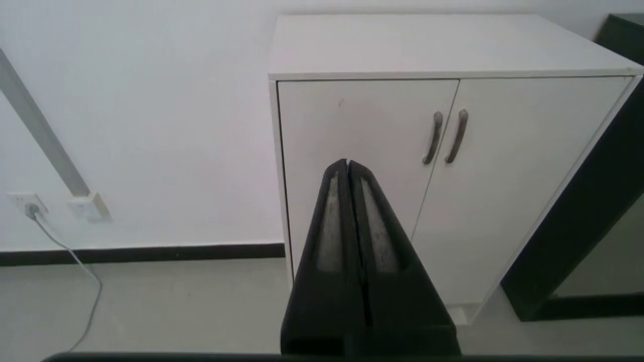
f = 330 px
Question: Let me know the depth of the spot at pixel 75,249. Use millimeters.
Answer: Roughly 970 millimeters.

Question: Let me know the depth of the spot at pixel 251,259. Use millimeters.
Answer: Roughly 1039 millimeters.

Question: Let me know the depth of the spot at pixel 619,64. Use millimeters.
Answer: Roughly 417 millimeters.

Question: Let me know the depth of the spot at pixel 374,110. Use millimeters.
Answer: Roughly 420 millimeters.

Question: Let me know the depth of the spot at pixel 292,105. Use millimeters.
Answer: Roughly 402 millimeters.

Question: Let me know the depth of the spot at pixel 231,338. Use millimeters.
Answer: Roughly 869 millimeters.

